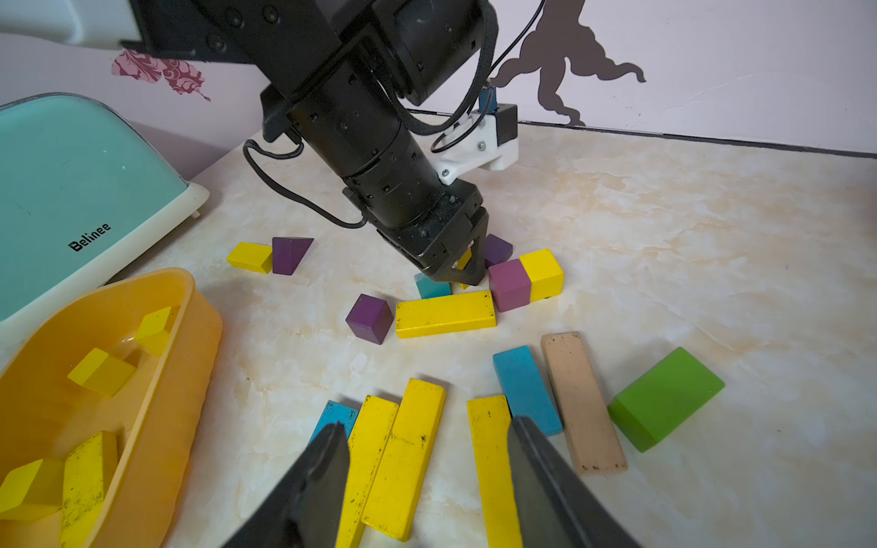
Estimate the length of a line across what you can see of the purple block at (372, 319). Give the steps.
Physical size ≈ 3.8 cm
Endpoints: (352, 308), (389, 328)
Apparent size = √((389 − 352)² + (328 − 308)²) = 42 px
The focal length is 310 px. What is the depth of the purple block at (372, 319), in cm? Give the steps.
Depth = focal length × physical size ÷ apparent size = 310 × 3.8 ÷ 42 = 28.0 cm
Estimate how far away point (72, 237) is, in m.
0.376
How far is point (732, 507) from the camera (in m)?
0.180
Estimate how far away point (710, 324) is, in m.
0.247
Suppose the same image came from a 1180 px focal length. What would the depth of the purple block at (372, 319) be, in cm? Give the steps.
Depth = focal length × physical size ÷ apparent size = 1180 × 3.8 ÷ 42 = 106.8 cm
